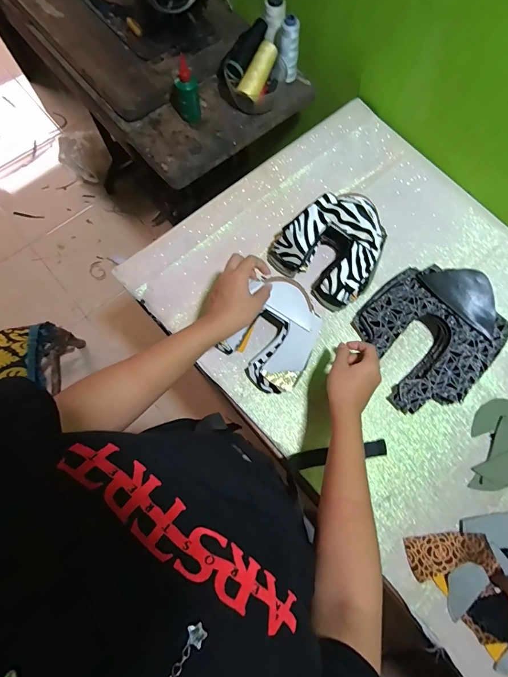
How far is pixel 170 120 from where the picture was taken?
2.331ft

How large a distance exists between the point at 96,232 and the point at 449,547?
1585mm

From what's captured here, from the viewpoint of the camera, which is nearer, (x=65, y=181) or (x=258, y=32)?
(x=258, y=32)

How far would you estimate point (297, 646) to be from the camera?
0.198 metres

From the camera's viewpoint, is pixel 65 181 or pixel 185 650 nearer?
pixel 185 650

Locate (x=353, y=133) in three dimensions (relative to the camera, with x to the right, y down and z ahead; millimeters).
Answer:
(199, -408, 696)

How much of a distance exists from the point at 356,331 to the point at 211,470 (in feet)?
1.301

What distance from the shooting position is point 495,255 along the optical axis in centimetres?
64.2

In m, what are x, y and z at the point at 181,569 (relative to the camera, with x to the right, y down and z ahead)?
(-0.039, 0.124, 0.198)

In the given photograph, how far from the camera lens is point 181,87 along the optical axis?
669mm

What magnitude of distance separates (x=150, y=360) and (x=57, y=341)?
88.0 centimetres

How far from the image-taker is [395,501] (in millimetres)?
537

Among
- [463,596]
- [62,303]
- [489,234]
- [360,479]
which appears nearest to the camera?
[360,479]

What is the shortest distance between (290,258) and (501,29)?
1.419 ft

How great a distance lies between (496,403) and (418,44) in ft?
2.039

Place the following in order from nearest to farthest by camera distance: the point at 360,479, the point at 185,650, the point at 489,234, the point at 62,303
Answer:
the point at 185,650, the point at 360,479, the point at 489,234, the point at 62,303

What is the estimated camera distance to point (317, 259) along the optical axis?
25.50 inches

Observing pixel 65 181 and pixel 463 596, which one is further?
pixel 65 181

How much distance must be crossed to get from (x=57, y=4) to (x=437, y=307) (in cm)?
103.1

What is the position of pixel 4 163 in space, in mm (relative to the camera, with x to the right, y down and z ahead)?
(-1110, -784, 1635)

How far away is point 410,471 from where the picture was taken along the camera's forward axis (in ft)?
1.795

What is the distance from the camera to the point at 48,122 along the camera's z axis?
1.642 metres

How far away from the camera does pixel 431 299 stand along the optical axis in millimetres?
540
